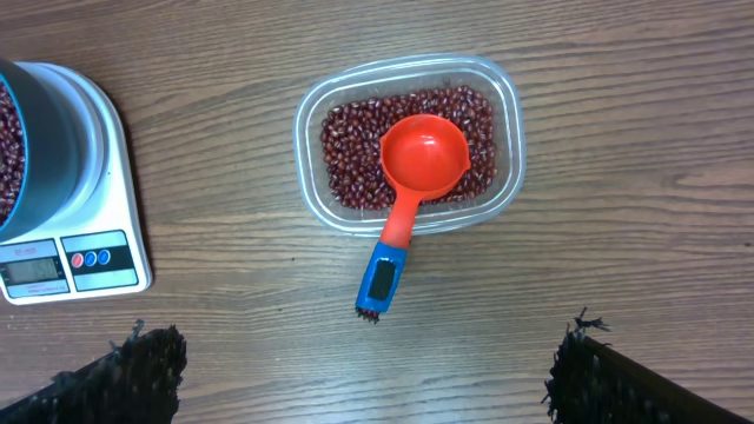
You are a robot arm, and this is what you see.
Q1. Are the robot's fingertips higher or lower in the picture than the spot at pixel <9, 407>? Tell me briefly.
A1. The robot's fingertips are higher in the picture.

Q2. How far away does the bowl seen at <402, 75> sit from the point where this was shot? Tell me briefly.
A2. About 26.7 cm from the camera.

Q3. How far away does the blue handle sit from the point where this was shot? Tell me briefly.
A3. About 25.9 cm from the camera.

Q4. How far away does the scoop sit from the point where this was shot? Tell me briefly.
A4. About 28.8 cm from the camera.

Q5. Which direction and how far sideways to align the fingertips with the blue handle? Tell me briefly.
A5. Looks like 1.0 cm right.

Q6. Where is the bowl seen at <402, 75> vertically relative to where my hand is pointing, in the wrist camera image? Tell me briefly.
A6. 4.6 cm up relative to the gripper axis.

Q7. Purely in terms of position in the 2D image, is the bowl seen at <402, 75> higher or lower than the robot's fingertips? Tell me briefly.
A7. In the 2D image, the bowl seen at <402, 75> appears higher than the robot's fingertips.

